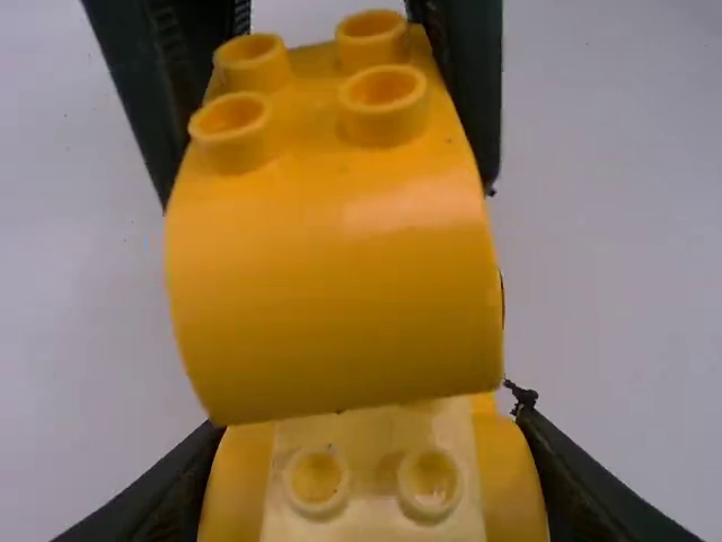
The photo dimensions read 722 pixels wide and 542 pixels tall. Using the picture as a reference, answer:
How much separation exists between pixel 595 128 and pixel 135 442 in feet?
0.637

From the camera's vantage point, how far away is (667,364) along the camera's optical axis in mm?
116

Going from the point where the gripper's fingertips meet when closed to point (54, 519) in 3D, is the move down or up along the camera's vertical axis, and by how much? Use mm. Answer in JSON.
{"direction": "down", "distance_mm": 23}

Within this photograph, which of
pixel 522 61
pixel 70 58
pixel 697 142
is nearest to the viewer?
pixel 697 142

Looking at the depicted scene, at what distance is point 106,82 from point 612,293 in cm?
24.9

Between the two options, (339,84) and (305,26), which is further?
(305,26)

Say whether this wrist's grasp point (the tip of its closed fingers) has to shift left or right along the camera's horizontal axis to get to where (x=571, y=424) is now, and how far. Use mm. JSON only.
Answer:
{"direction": "right", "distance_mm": 49}

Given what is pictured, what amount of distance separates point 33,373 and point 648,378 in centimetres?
17.1

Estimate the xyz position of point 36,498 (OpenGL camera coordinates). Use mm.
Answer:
(-81, -54, -106)

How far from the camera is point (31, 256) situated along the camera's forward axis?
0.154 metres

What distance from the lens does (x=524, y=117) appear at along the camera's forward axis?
18.4cm

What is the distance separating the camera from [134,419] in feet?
0.381

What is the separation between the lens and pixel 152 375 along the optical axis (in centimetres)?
12.4

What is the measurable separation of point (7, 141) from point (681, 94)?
29.8 centimetres

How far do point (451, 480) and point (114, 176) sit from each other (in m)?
0.177

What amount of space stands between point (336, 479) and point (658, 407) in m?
0.089

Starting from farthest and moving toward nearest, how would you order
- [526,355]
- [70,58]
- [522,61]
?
[70,58], [522,61], [526,355]

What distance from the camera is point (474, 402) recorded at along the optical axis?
2.86 inches

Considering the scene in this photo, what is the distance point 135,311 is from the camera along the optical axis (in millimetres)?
137

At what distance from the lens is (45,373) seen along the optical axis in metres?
0.126

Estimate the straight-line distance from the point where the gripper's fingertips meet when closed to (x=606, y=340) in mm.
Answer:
72

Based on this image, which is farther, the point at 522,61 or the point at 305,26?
the point at 305,26

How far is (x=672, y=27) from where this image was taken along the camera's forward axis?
0.220 meters

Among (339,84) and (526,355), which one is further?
(526,355)

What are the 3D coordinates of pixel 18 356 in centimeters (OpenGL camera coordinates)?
(-10.5, -2.4, -13.0)

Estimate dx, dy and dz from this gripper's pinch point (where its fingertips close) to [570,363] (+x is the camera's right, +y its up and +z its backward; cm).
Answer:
(5.3, 1.1, -2.3)

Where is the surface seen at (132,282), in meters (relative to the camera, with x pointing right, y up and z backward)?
(-0.078, -0.002, -0.144)
